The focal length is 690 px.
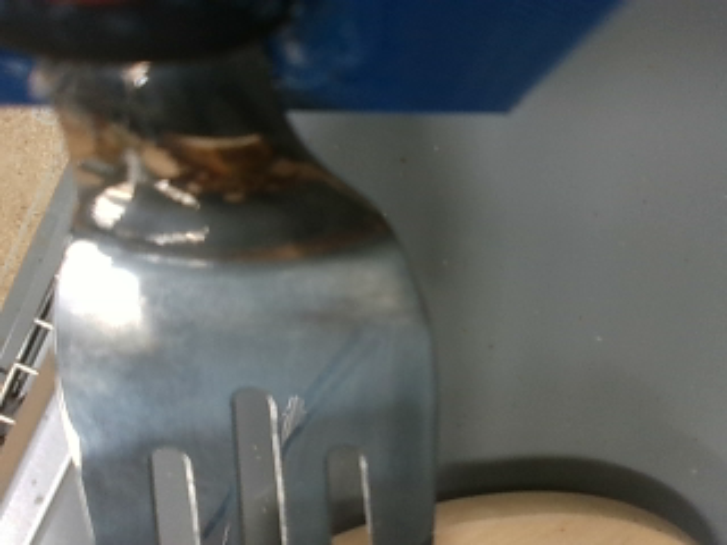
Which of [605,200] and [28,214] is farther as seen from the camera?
[28,214]

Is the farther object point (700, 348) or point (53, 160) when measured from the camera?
point (53, 160)

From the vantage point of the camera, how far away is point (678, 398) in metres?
0.151

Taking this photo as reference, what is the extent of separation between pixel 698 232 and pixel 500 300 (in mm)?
43

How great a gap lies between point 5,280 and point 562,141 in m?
0.330

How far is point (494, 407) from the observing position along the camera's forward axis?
14.7cm

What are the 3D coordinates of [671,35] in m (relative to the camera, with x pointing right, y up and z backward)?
(0.056, 0.044, -0.132)

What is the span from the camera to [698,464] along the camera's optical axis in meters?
0.156

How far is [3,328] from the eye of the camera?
0.307 meters

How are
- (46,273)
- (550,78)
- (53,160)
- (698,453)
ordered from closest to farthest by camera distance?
1. (550,78)
2. (698,453)
3. (46,273)
4. (53,160)

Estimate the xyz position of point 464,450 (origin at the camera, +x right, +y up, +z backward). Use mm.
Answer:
(19, -38, -148)

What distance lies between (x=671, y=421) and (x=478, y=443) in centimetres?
4.3

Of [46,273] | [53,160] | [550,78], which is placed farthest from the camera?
[53,160]

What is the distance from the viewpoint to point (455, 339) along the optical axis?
0.466ft

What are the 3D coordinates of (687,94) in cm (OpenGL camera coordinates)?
(6.0, 3.4, -13.5)

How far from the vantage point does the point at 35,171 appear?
35.9 centimetres

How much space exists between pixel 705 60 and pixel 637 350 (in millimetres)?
59

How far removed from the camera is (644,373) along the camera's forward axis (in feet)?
0.489

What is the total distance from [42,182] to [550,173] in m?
0.305

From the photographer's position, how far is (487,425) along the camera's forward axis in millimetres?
147

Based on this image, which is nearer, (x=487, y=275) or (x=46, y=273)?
(x=487, y=275)

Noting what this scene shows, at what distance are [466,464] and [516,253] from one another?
4.7 centimetres

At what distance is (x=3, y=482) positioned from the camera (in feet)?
0.465
